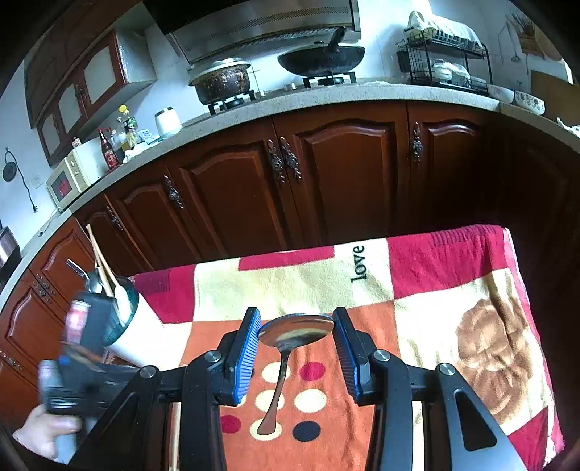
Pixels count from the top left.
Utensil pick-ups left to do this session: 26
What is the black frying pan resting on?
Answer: The black frying pan is resting on a stove burner on the counter.
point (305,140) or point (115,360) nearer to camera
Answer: Point (115,360).
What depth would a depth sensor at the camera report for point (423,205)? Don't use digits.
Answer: Twenty-seven inches.
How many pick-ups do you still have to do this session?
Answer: I still have 26 utensil pick-ups to do this session.
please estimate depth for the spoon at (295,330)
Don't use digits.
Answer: Four inches.
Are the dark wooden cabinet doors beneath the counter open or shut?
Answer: They are shut.
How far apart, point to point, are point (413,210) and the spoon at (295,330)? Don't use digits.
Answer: Thirty inches.
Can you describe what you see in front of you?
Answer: I see a kitchen with dark wooden cabinets, a long counter with pots and a dish rack, and a spoon-like utensil between my gripper's blue-tipped fingers above a colourful patchwork cloth.
